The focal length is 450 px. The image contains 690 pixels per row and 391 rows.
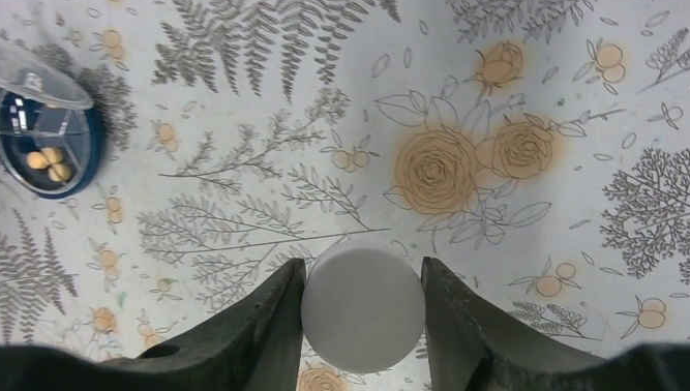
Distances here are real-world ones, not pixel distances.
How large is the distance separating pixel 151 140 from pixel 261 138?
0.230 feet

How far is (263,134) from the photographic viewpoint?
242 mm

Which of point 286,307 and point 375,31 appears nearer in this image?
point 286,307

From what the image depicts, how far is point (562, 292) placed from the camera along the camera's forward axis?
208 millimetres

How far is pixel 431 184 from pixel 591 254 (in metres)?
0.081

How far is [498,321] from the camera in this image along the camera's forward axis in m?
0.089

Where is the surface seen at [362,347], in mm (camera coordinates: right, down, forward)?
(5, 45, 131)

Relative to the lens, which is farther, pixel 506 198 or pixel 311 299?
pixel 506 198

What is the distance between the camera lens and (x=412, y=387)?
0.787 feet

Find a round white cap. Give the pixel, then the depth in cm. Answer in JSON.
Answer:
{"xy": [363, 306], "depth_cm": 13.1}

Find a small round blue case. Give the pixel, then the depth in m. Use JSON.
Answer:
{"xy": [48, 148], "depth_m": 0.276}

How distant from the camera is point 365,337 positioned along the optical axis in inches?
5.16

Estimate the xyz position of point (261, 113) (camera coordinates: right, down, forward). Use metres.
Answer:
(-0.044, -0.043, 0.241)

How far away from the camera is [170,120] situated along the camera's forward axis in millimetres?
258

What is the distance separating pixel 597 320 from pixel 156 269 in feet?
0.813

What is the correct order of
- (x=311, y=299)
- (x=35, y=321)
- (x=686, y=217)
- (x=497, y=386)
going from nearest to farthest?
(x=497, y=386) < (x=311, y=299) < (x=686, y=217) < (x=35, y=321)

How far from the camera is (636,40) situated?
184 mm

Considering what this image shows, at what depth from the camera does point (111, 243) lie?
28.6 cm

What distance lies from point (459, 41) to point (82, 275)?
272 millimetres
